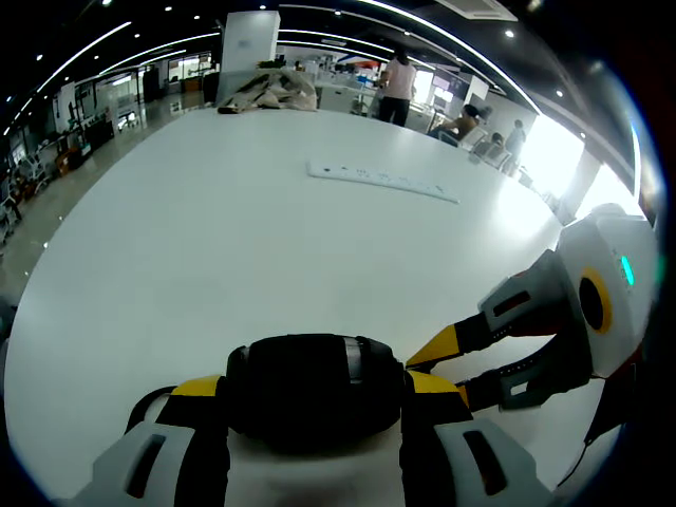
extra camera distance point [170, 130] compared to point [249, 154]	8.6 cm
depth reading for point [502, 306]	10.9 cm
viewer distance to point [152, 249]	18.4 cm
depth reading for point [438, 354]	13.2 cm
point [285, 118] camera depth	54.1 cm
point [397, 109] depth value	215.1 cm
